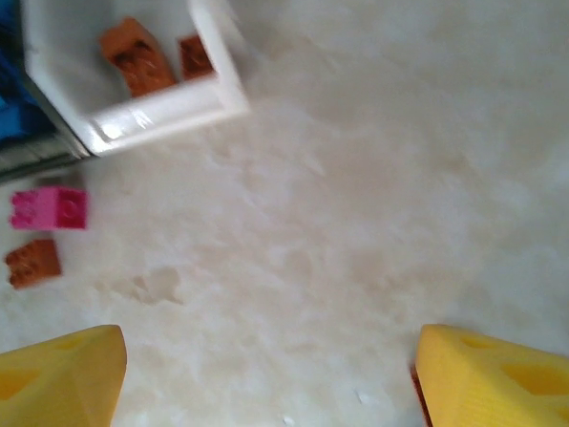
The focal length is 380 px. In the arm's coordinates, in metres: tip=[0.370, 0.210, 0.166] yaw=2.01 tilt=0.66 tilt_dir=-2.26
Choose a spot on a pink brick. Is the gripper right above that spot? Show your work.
Pink brick: pixel (50, 207)
Spot straight below the gripper: (346, 288)
Error right in the picture ≈ -0.208 m
Error up in the picture ≈ 0.055 m
Picture right, in the arm's axes = (cos(yaw), sin(yaw)) = (cos(2.01), sin(2.01)) = (-0.425, 0.905)
Picture up, in the arm's axes = (-sin(yaw), cos(yaw)) = (-0.905, -0.425)
Move = error right × picture right + error up × picture up = -0.208 × (-0.425, 0.905) + 0.055 × (-0.905, -0.425) = (0.039, -0.212) m
Target = tip + move = (0.370, 0.210) + (0.039, -0.212) = (0.409, -0.002) m
Length of the move = √(0.039² + (-0.212)²) = 0.216 m
Lined up (within 0.02 m)? 0.216 ≥ 0.02, so no
